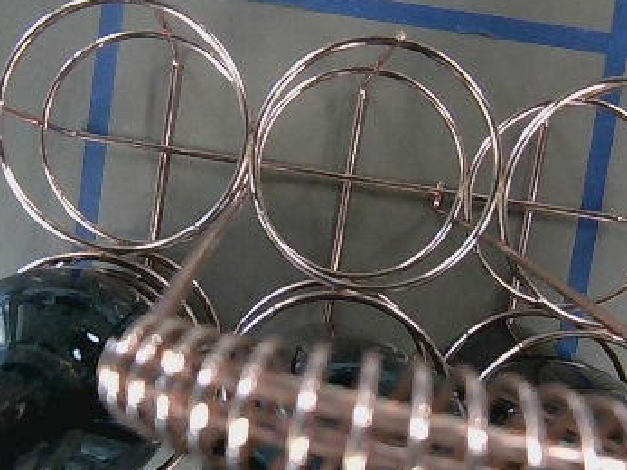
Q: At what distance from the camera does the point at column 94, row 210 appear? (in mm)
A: ~395 mm
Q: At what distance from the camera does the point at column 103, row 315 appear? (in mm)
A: ~229 mm
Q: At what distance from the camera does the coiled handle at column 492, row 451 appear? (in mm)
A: ~78 mm
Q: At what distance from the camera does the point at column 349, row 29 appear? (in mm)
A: ~393 mm
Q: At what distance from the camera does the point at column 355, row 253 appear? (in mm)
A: ~396 mm
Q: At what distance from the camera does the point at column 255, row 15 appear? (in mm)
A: ~393 mm
